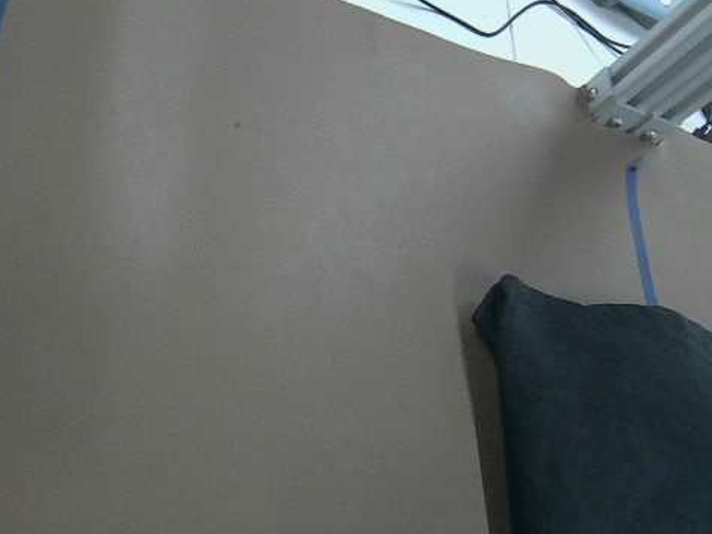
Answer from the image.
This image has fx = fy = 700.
**Question:** What's the camera's distance to the point at (464,325)? Answer in millimeters. A rough figure will do.
**Answer:** About 376 mm.

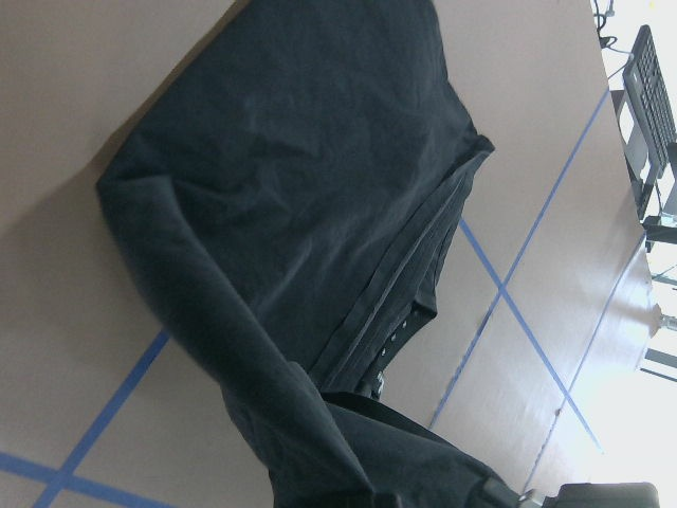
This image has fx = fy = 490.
**Question:** What's the camera's distance to the point at (78,156)? Answer in millimeters. A rough figure will do.
**Answer:** About 297 mm.

